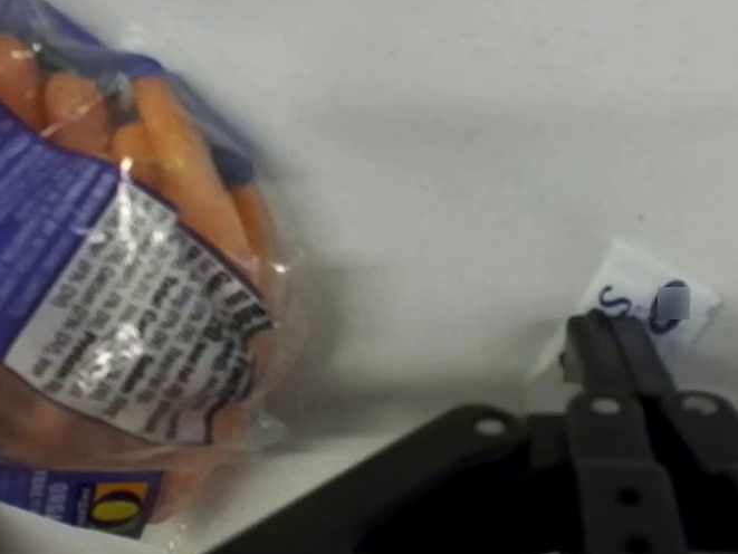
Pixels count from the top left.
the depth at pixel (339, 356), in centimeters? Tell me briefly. The depth of pixel (339, 356) is 17.6cm.
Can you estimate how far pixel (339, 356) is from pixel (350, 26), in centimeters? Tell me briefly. The distance from pixel (350, 26) to pixel (339, 356) is 6.8cm.
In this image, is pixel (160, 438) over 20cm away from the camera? Nope
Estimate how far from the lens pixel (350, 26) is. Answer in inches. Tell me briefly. From where the picture was taken, pixel (350, 26) is about 5.8in away.
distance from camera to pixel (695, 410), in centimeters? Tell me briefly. Looking through the camera, pixel (695, 410) is about 12.2cm away.
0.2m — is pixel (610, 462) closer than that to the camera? Yep
